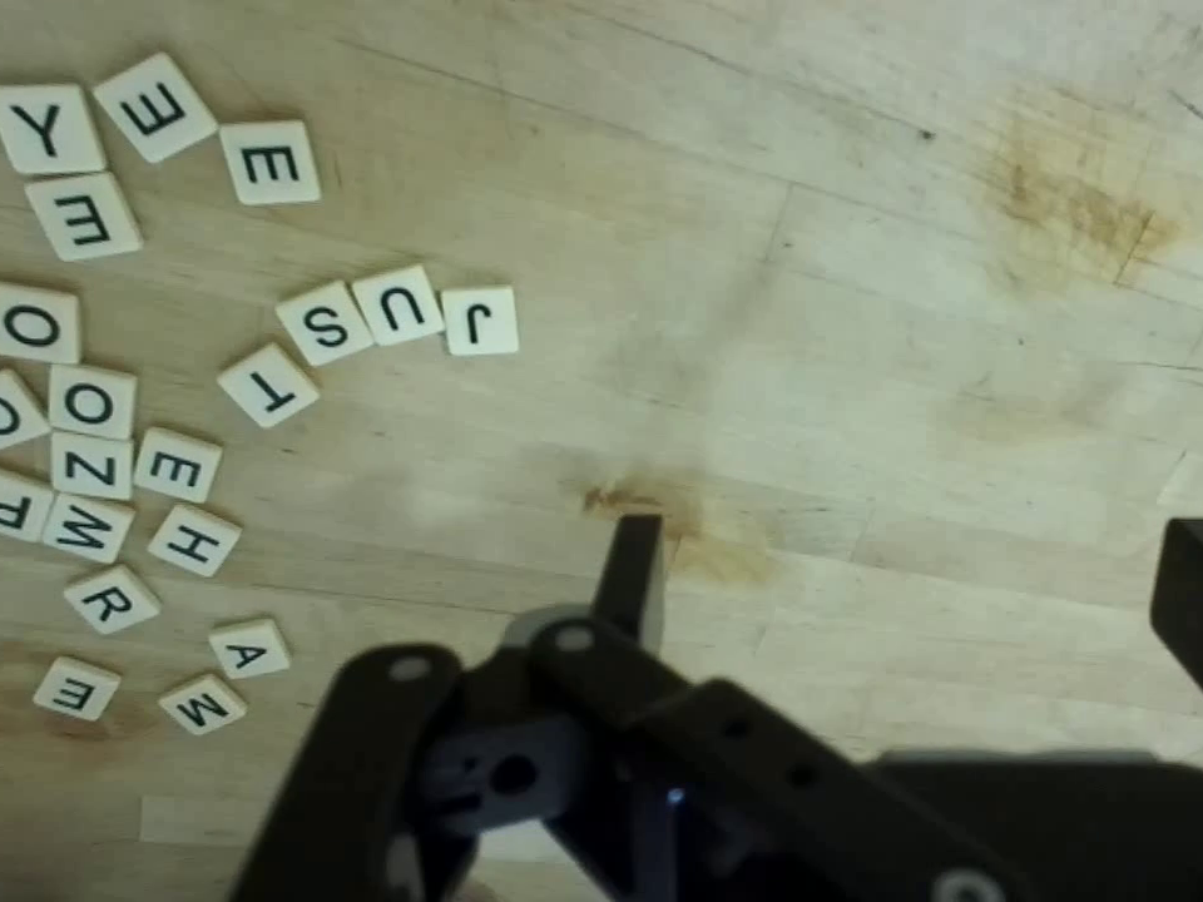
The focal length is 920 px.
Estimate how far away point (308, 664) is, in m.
0.299
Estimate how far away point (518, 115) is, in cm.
22.8
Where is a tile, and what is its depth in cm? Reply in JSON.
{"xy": [38, 110], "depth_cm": 20.5}
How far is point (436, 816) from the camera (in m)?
0.102
